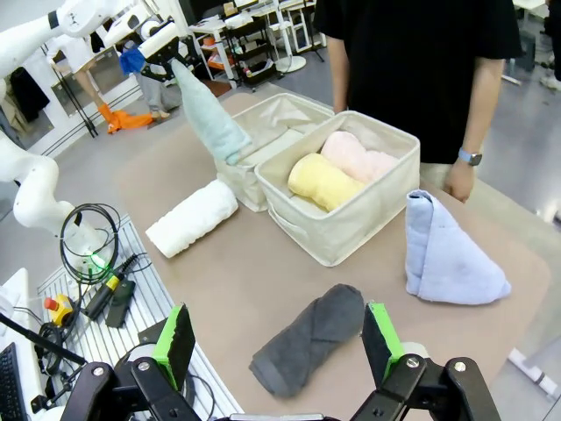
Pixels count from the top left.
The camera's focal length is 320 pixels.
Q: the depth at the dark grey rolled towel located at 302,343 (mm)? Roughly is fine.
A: 445
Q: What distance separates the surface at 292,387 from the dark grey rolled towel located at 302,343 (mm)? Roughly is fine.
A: 69
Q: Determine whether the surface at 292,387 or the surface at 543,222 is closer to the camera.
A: surface at 292,387
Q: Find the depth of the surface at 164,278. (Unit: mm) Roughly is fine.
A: 678
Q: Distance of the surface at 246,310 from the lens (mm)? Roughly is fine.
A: 583
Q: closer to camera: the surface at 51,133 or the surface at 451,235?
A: surface at 451,235
